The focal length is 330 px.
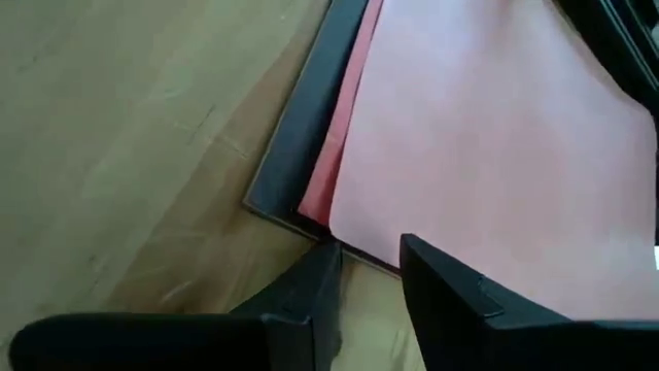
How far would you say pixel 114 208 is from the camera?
80mm

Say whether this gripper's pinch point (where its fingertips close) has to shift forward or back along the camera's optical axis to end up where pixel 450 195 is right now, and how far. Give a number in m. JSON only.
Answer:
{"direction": "forward", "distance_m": 0.038}

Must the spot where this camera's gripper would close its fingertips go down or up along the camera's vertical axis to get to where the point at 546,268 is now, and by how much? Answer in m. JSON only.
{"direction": "down", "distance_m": 0.024}

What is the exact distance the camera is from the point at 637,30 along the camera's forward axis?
0.28 meters

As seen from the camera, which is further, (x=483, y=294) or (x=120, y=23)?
(x=120, y=23)

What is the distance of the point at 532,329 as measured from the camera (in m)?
0.04

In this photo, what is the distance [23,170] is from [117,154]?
1.8 centimetres

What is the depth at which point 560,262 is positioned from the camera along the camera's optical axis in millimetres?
189

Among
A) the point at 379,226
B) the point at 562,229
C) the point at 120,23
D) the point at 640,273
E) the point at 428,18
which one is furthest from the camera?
the point at 640,273

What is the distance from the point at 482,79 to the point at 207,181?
0.495ft

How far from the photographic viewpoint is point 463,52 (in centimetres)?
17.0

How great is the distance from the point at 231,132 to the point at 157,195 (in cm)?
2.8

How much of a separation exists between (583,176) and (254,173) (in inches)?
8.77

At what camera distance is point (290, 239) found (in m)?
0.10

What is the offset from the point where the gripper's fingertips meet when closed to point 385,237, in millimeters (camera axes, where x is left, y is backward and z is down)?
(-10, -14, -1)

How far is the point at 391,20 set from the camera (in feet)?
0.48

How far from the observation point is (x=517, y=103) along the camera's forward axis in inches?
7.49

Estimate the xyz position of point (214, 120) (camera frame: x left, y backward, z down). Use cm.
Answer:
(3.5, -9.8, -2.0)

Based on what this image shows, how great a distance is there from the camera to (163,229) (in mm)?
85

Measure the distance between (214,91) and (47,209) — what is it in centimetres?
5.1

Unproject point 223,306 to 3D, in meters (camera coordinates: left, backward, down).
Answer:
(0.029, -0.090, 0.032)

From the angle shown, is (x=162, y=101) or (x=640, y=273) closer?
(x=162, y=101)

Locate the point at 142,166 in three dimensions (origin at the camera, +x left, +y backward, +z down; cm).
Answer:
(4.9, -8.5, -0.6)

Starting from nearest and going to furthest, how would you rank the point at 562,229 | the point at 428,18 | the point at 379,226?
the point at 379,226, the point at 428,18, the point at 562,229

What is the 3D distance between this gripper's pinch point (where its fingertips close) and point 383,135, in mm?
47

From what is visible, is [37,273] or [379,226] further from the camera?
[379,226]
